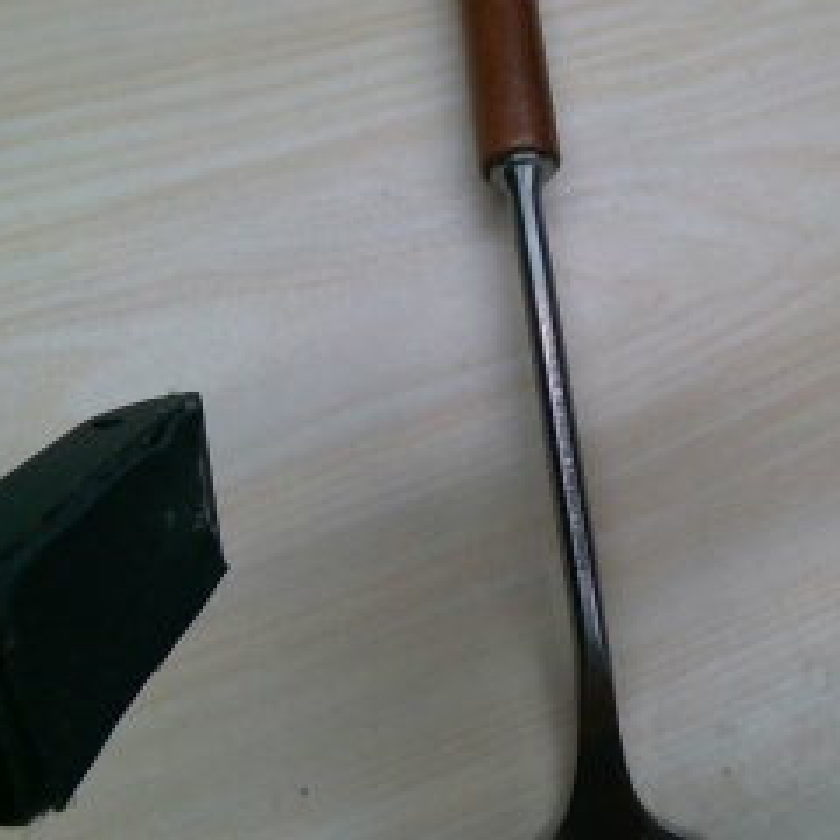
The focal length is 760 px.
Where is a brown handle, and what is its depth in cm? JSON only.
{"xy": [519, 124], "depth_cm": 15.6}
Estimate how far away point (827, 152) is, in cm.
18.4
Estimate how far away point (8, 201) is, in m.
0.16
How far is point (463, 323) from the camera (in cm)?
16.5
